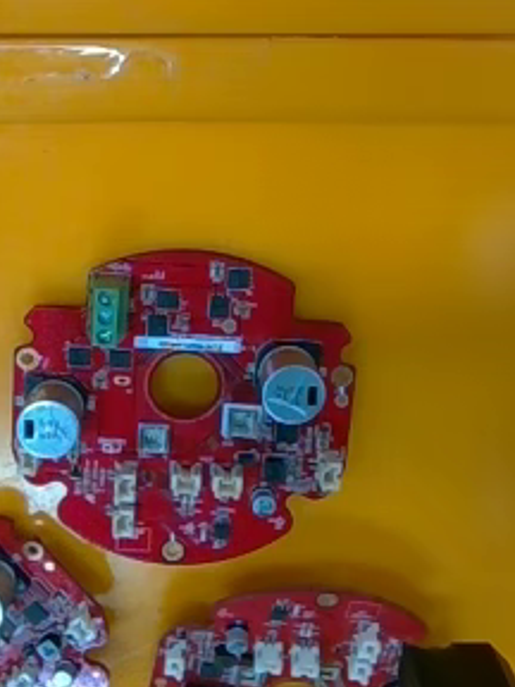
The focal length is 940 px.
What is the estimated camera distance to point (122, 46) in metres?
0.155

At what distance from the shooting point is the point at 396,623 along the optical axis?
29.2cm

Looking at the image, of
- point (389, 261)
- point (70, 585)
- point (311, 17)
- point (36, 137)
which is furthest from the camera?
point (70, 585)

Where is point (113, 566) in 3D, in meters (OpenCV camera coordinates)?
(-0.044, 0.067, 0.293)

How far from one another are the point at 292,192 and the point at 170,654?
14.7cm

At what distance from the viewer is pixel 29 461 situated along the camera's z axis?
0.251 m

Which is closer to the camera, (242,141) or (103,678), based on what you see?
(242,141)

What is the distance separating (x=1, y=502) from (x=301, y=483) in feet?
0.292

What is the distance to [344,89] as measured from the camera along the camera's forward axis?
0.162 m

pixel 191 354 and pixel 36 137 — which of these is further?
pixel 191 354

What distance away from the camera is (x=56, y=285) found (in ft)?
0.806

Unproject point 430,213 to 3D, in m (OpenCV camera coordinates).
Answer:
(0.044, -0.034, 0.243)

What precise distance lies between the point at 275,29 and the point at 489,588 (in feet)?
0.689

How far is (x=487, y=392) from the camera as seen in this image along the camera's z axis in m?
0.271

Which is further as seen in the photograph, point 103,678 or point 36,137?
point 103,678

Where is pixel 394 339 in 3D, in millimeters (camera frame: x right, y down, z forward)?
(37, -2, 260)

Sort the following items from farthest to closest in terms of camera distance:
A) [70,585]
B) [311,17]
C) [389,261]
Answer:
[70,585]
[389,261]
[311,17]

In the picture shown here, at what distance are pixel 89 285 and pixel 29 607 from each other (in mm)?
107

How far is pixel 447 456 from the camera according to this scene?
11.05 inches

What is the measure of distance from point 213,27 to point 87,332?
0.109 m

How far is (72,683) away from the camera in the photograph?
295 millimetres

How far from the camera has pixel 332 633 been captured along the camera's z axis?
29.3cm
